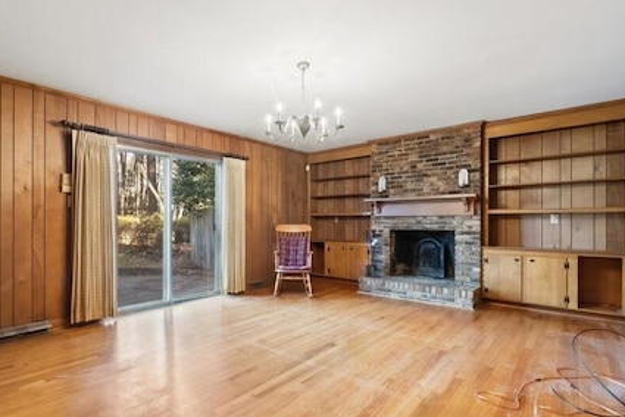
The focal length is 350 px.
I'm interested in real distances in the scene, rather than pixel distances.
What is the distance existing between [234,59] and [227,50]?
6.1 inches

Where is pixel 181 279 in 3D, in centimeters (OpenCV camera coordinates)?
(-182, 98, 458)

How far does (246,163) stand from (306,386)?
3.82 m

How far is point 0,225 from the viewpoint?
110 inches

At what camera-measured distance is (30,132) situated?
301 centimetres

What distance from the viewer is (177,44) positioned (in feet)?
8.26

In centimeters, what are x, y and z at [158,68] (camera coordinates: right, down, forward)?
(-134, -121, 287)

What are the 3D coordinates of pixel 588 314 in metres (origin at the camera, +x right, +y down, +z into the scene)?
(3.05, 1.22, 4.58)

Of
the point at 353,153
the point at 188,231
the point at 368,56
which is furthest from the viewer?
the point at 353,153

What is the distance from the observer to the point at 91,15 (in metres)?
2.07

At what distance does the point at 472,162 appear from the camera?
17.3ft

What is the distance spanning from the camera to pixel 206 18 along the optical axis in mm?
2211

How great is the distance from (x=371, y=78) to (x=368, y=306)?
9.00 feet

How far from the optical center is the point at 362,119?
4.82m

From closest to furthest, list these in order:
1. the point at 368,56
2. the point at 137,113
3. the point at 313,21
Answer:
the point at 313,21 → the point at 368,56 → the point at 137,113

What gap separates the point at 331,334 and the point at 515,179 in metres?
3.53

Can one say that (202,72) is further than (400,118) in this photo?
No

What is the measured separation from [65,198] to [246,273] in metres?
2.84

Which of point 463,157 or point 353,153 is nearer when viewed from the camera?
point 463,157

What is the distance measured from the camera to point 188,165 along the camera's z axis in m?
4.69

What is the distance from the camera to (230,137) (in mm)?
5236

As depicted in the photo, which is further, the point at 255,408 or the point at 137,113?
the point at 137,113

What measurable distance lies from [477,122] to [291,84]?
2.98m
